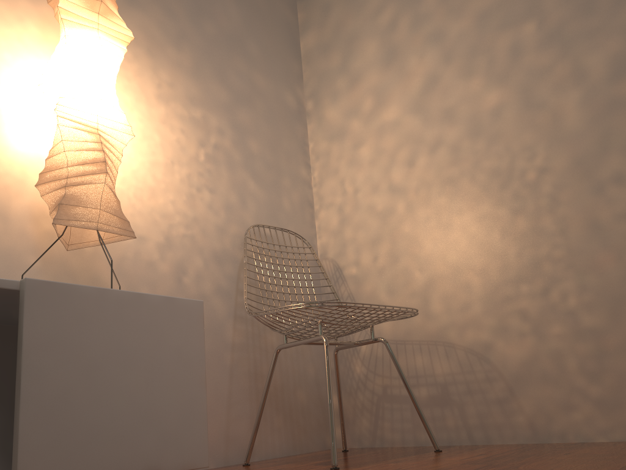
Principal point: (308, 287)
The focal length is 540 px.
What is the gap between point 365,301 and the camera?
7.45ft

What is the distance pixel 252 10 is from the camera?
2.48 meters

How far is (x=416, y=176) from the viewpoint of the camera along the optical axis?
85.9 inches

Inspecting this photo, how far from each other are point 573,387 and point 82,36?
177 cm

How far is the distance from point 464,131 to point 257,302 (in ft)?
3.35

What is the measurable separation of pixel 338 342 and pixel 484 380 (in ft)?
1.75

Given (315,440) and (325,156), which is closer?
(315,440)

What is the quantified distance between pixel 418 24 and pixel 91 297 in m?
1.85

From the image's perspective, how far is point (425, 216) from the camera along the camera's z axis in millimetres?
2132

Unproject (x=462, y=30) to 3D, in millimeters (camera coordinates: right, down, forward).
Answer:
(605, -1012, 2125)

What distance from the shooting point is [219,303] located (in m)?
1.96

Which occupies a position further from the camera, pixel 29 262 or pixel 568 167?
pixel 568 167

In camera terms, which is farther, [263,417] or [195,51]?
[195,51]

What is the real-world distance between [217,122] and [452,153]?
933 mm

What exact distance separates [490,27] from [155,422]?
1856 mm

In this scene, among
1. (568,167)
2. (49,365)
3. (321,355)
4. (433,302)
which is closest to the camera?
(49,365)

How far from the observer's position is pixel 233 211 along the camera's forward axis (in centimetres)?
211

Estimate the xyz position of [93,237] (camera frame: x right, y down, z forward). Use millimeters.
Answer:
(-591, -138, 1481)

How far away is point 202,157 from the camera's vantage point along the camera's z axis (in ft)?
6.71

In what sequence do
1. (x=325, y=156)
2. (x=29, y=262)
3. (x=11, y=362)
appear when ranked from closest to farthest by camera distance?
(x=11, y=362)
(x=29, y=262)
(x=325, y=156)

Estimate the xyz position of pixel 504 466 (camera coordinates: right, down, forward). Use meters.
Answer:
(0.45, 0.41, 1.25)

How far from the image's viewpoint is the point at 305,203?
97.8 inches

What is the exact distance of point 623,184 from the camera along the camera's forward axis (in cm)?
168
